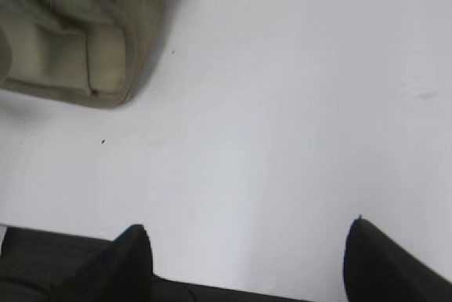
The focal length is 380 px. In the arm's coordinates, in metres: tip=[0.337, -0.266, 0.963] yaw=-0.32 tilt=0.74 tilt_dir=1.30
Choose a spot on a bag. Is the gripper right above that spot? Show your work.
Bag: pixel (79, 55)
Going straight down, the gripper lands at: (253, 278)
Error right in the image ≈ -0.114 m
Error up in the image ≈ 0.144 m
Image right, in the arm's axes = (cos(yaw), sin(yaw)) = (cos(-0.32), sin(-0.32)) = (0.949, -0.315)
Image up, in the arm's axes = (-sin(yaw), cos(yaw)) = (0.315, 0.949)
Move = error right * image right + error up * image up = -0.114 * (0.949, -0.315) + 0.144 * (0.315, 0.949) = (-0.063, 0.173) m
Target = tip + move = (0.337, -0.266) + (-0.063, 0.173) = (0.274, -0.093) m
Distance to move = sqrt((-0.063)^2 + 0.173^2) = 0.184 m
Lined up (within 0.02 m)? 0.184 >= 0.02, so no
